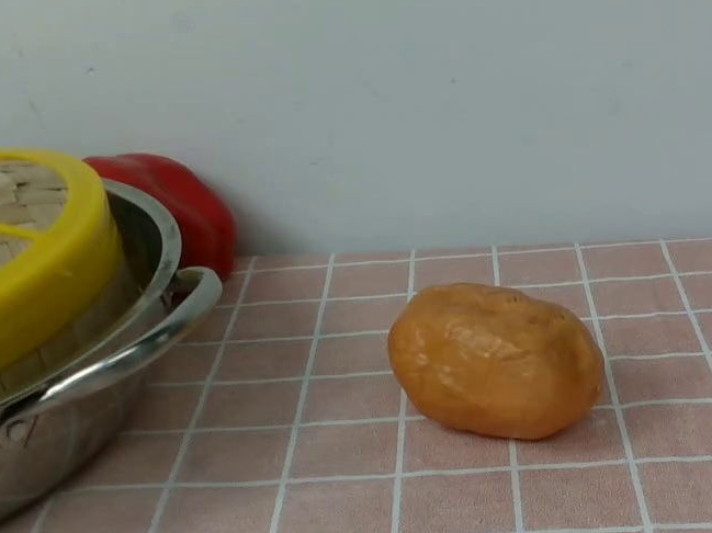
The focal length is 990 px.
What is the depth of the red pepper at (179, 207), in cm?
52.1
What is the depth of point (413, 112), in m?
0.540
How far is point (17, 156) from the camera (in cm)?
47.4
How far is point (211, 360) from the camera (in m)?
0.496
